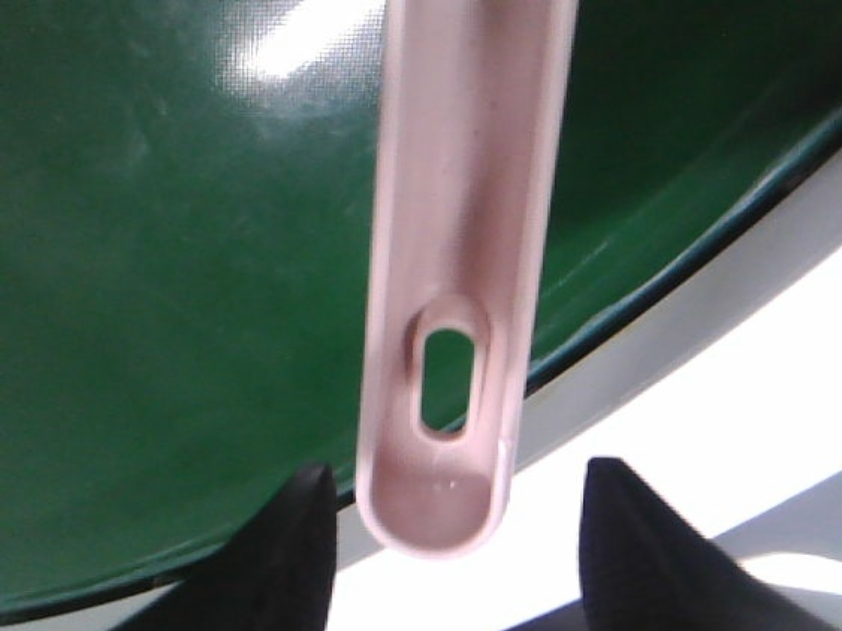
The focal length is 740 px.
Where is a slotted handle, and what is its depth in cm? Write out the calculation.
Position in the image: (476, 68)
Opposite edges: (371, 269), (538, 280)
Size in pixels = √((538 − 371)² + (280 − 269)²) = 167 px
Actual size ≈ 3.0 cm
Depth = focal length × actual size / size in pixels = 740 × 3.0 / 167 = 13.3 cm
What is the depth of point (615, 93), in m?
0.19
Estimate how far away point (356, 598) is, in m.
0.27
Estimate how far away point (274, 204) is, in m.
0.22
